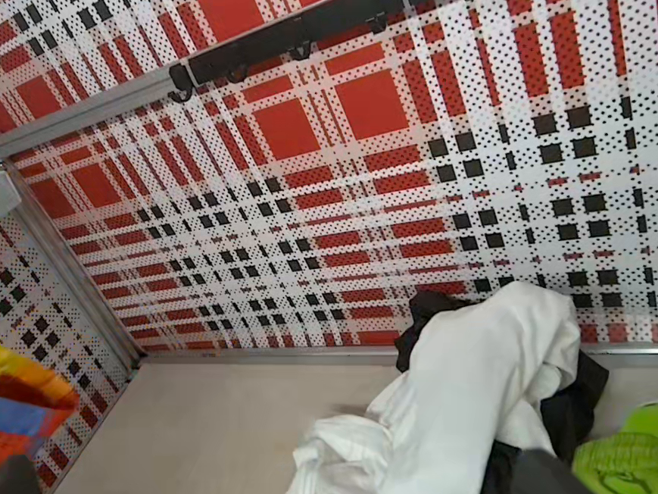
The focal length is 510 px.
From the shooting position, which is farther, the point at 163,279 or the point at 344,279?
the point at 163,279

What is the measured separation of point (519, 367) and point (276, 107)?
37.2 centimetres

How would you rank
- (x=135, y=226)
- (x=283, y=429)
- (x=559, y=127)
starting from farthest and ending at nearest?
(x=135, y=226)
(x=283, y=429)
(x=559, y=127)

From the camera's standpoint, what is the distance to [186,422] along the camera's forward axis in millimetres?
805

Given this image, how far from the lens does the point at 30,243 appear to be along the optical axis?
86.3cm

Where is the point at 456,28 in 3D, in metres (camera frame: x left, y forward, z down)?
(-0.123, 0.495, -0.202)

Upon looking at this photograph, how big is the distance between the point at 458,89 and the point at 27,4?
1.819 ft

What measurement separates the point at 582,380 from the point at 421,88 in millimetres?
336

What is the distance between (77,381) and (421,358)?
692mm

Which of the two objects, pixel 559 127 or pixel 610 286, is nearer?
pixel 559 127

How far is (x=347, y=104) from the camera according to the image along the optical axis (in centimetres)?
58.1

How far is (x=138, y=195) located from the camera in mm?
771

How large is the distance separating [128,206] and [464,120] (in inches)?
20.91

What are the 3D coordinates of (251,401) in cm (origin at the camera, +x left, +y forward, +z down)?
(12.0, 78.4, 21.6)

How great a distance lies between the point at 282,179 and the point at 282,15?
0.210 m

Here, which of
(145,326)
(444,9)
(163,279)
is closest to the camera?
(444,9)

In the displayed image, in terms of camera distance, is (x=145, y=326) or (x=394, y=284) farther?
(x=145, y=326)

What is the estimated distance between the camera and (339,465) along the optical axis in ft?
1.906

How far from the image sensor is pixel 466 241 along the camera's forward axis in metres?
0.660

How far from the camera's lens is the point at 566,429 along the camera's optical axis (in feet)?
1.702

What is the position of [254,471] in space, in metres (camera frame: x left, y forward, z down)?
(0.101, 0.684, 0.271)

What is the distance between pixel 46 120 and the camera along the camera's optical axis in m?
0.685

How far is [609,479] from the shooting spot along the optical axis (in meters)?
0.447
